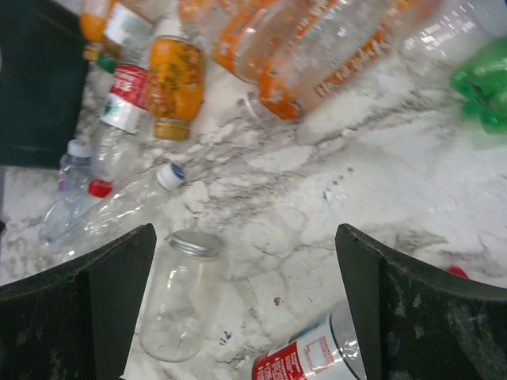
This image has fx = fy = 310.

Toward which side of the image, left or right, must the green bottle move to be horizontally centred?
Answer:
Left.
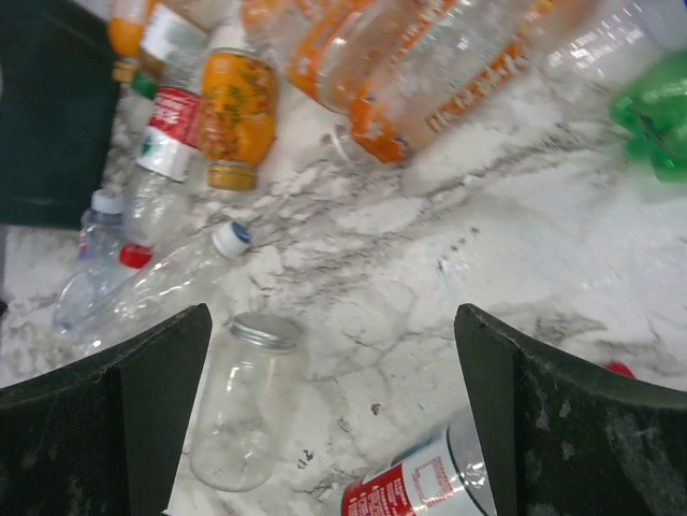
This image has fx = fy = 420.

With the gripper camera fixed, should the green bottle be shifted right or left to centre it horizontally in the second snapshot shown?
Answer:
Left.
